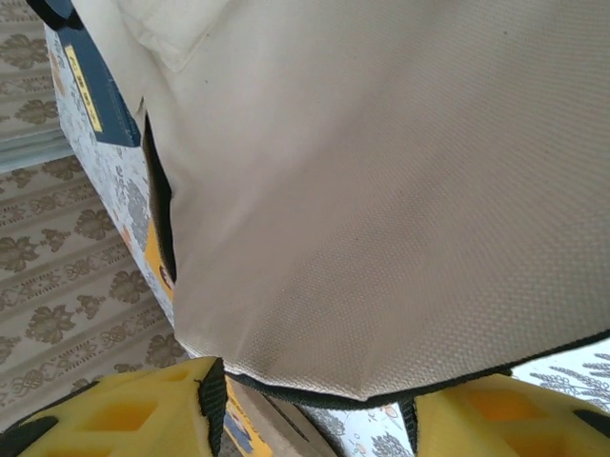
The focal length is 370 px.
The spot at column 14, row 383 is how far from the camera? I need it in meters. 0.583 m
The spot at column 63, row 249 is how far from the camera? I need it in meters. 0.682 m
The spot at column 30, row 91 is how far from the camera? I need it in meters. 0.611 m
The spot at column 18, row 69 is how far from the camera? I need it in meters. 0.564 m
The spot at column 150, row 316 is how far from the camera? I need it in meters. 0.707 m
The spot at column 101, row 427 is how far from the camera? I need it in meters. 0.063 m
